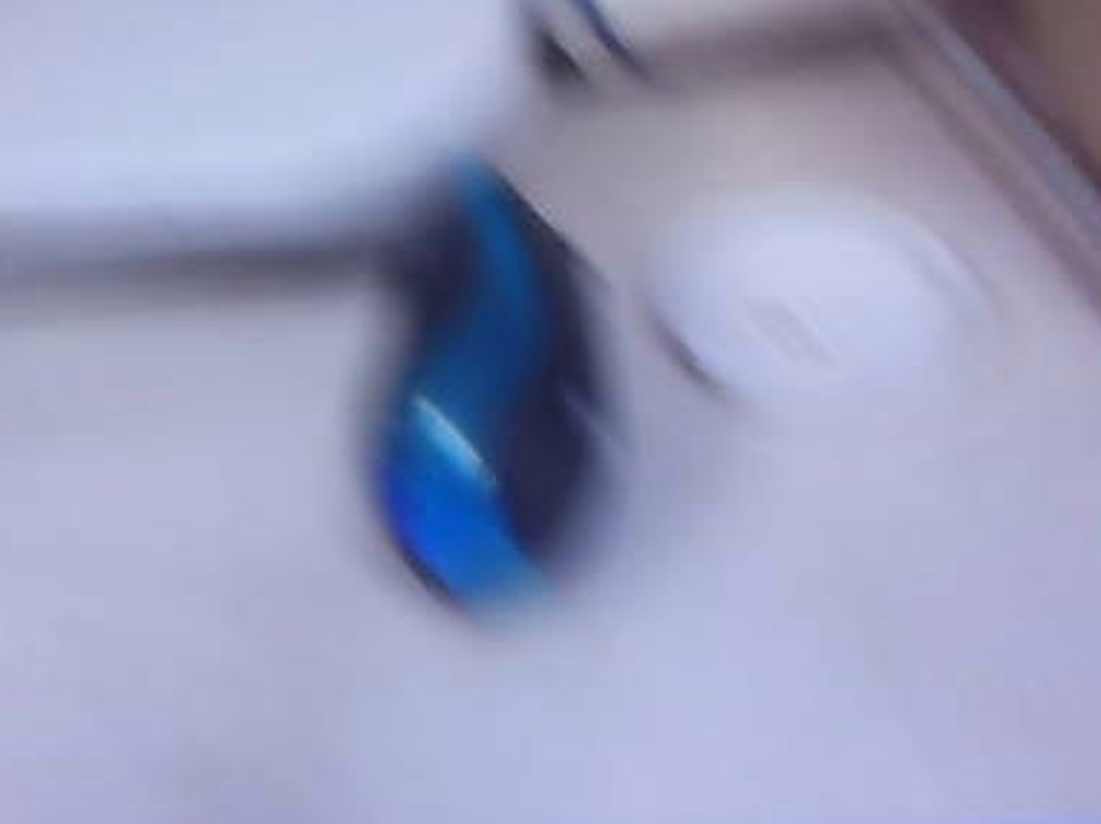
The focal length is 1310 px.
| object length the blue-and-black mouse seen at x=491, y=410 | 8.6 cm |
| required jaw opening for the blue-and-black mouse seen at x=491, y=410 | 4.0 cm |
